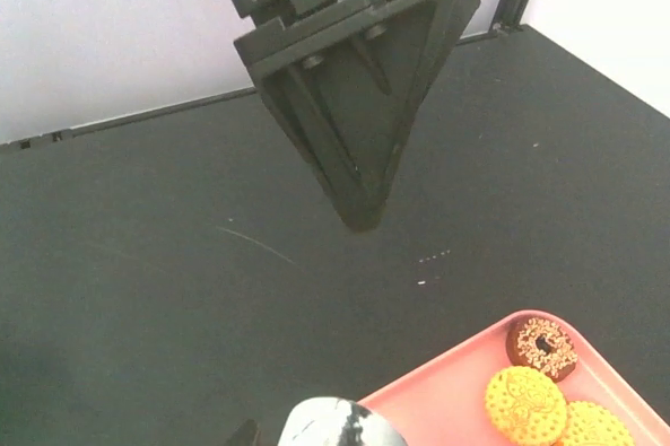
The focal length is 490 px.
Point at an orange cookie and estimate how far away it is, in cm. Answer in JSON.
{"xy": [524, 405], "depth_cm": 30.3}
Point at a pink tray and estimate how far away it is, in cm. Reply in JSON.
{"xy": [432, 401], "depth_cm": 31.4}
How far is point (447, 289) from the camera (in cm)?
37.9
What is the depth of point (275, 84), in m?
0.159
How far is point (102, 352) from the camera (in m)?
0.326
